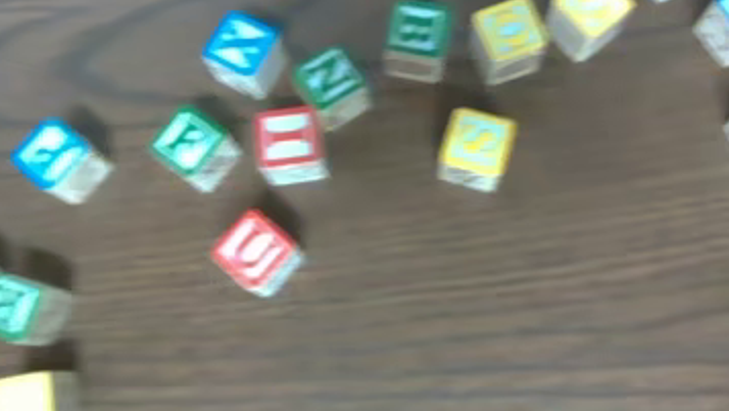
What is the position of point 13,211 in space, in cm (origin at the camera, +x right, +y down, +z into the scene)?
(-19.5, 0.3, 36.9)

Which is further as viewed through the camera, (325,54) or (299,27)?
(299,27)

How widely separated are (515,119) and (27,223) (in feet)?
0.898

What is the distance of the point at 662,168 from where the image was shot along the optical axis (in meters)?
0.349

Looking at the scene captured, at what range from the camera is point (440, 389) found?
0.329m

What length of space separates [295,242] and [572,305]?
147 millimetres

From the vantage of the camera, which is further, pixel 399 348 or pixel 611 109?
pixel 611 109

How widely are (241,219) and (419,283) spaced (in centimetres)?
9.6

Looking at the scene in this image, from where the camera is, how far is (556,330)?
33.2 centimetres

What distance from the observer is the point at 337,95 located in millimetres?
339

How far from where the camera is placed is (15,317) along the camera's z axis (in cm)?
32.3

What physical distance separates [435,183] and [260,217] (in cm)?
9.6

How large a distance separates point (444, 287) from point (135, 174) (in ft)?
0.589

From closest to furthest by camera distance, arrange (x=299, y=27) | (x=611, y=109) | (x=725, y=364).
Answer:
(x=725, y=364)
(x=611, y=109)
(x=299, y=27)

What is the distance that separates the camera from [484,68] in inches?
14.07

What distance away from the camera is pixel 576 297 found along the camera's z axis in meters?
0.336

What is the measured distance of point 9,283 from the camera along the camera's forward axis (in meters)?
0.327

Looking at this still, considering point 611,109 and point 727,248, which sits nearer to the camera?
point 727,248

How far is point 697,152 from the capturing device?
13.77 inches

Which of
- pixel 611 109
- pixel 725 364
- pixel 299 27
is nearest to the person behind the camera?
pixel 725 364

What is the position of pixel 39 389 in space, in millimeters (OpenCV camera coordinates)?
(-154, 87, 312)

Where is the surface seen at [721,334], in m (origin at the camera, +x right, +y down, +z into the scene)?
(0.179, 0.064, 0.326)

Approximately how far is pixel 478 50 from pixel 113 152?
0.209 meters
